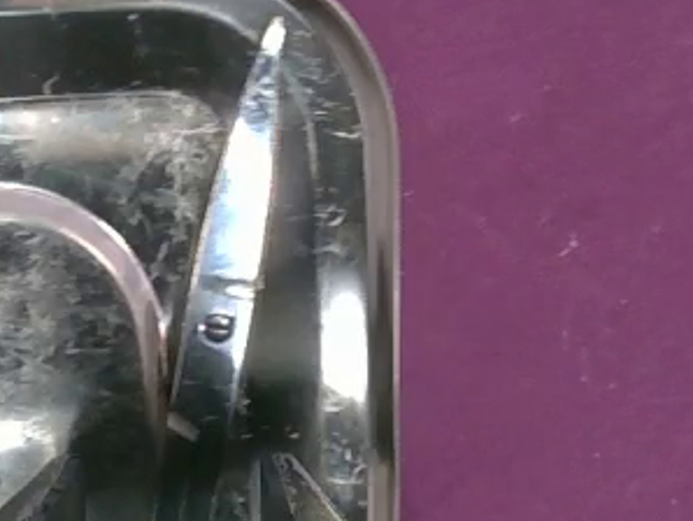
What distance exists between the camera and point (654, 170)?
158 mm

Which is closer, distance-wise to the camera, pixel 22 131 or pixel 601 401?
pixel 22 131

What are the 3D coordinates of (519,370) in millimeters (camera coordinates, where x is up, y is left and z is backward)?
(-19, -29, -161)

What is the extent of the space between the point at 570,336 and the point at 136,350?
7.4 cm

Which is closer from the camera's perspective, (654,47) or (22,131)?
(22,131)

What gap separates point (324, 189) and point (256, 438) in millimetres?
43

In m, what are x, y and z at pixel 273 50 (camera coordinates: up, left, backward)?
(0.031, 0.011, -0.137)

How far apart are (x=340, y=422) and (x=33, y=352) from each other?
52 millimetres

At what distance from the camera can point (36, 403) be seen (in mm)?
141

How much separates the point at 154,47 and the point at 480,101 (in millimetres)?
52

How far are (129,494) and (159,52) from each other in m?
0.073

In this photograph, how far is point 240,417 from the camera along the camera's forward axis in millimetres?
150

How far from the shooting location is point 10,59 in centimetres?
12.9

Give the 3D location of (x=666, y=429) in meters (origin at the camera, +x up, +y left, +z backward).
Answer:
(-0.031, -0.057, -0.171)

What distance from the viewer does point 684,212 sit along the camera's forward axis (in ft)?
0.528

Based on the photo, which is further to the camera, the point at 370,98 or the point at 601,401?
the point at 601,401

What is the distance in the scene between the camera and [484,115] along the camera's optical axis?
14.9 centimetres

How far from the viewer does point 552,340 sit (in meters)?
0.161

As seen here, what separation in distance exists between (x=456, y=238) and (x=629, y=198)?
0.097 feet

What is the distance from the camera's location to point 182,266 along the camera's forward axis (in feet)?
0.467

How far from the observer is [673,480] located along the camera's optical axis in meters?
0.173
